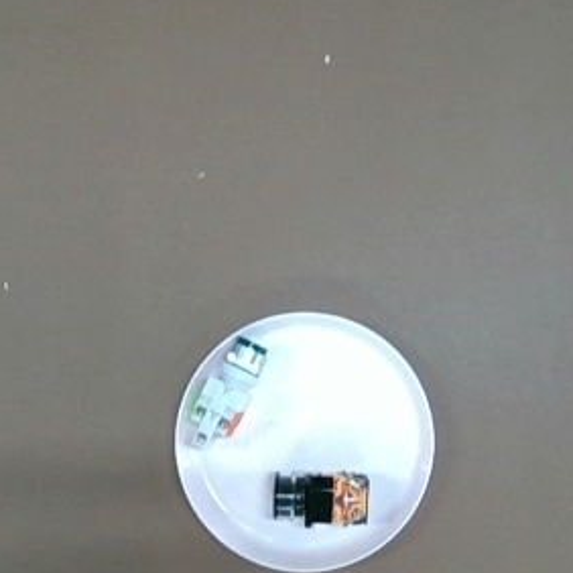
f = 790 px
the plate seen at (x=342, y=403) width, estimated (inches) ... 7.3
